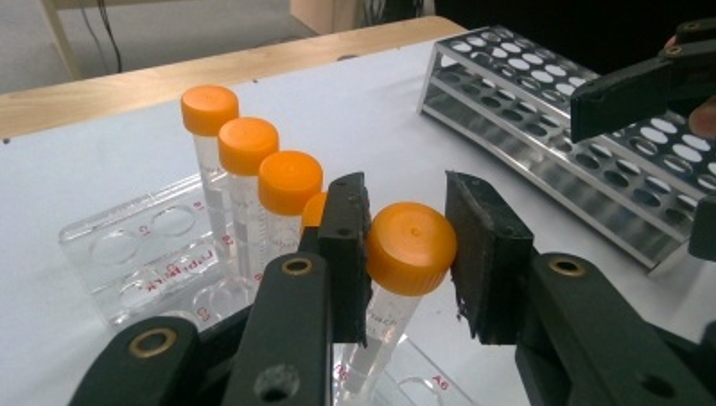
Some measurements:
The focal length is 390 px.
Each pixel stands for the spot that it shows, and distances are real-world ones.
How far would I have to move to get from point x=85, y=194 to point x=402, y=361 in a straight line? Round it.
24 centimetres
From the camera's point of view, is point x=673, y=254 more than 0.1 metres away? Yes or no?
yes
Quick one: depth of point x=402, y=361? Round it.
14 centimetres
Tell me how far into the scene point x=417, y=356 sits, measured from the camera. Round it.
14 centimetres
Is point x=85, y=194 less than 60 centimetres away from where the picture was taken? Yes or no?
yes
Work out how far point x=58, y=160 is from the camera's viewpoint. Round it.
28 centimetres
